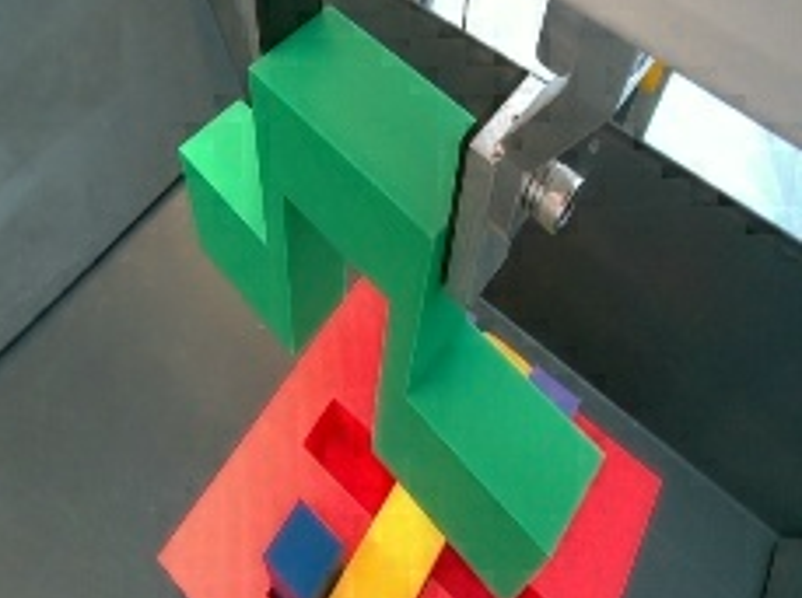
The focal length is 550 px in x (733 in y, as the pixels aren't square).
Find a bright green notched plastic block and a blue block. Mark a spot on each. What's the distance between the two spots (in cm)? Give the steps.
Bright green notched plastic block: at (344, 155), depth ≈ 13.3 cm
Blue block: at (306, 557), depth ≈ 27.9 cm
Gap across the image ≈ 12.9 cm
Depth gap = 27.9 − 13.3 = 14.6 cm
Distance = √(gap across the image² + depth gap²) = √(12.9² + 14.6²) = 19.5 cm
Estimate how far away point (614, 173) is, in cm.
36.5
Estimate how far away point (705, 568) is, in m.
0.384
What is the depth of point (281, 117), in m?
0.146
